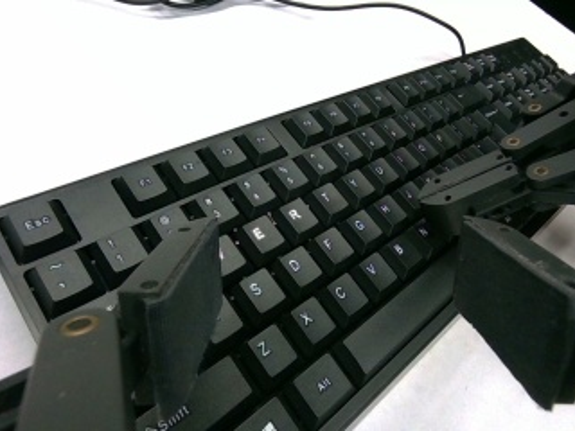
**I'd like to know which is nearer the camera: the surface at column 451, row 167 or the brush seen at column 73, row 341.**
I don't see a brush.

**The surface at column 15, row 331: more than 180 mm from the lens or not? (Y/N)**
N

**I'm trying to tell which is farther from the camera, the surface at column 121, row 245 or the surface at column 496, row 261.**
Checking the surface at column 121, row 245 against the surface at column 496, row 261, the farther from the camera turns out to be the surface at column 121, row 245.

